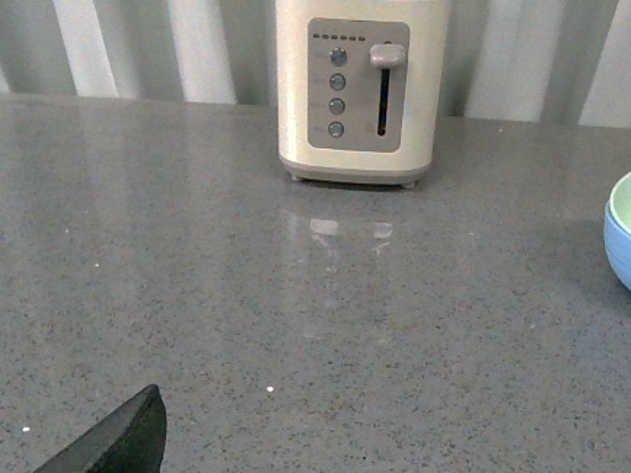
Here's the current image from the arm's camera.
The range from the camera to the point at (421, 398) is 31.0 cm.
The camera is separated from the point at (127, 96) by 86.3 cm.
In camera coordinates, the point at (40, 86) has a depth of 88.7 cm.
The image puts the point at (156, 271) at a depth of 43.7 cm.
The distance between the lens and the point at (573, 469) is 26.4 cm.
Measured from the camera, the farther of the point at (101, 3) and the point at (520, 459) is the point at (101, 3).
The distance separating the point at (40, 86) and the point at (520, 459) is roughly 85.9 cm.
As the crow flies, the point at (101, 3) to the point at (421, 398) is 69.7 cm.
